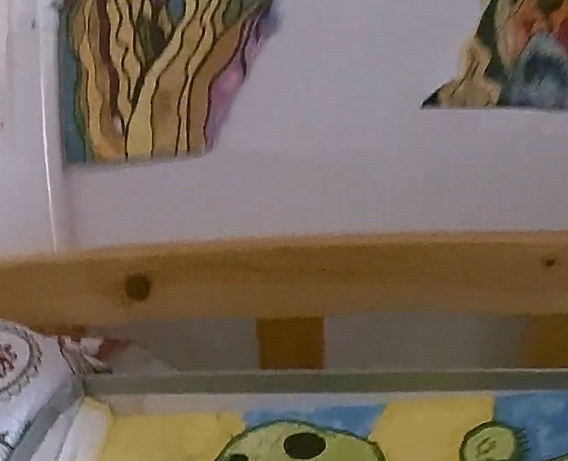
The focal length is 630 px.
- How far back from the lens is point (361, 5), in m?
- ~0.46 metres
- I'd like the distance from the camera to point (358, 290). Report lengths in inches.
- ~17 inches
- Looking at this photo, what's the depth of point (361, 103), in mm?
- ~472 millimetres
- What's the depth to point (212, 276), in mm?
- ~439 millimetres
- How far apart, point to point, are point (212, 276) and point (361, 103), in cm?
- ~17 centimetres
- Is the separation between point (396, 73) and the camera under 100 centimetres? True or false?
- true
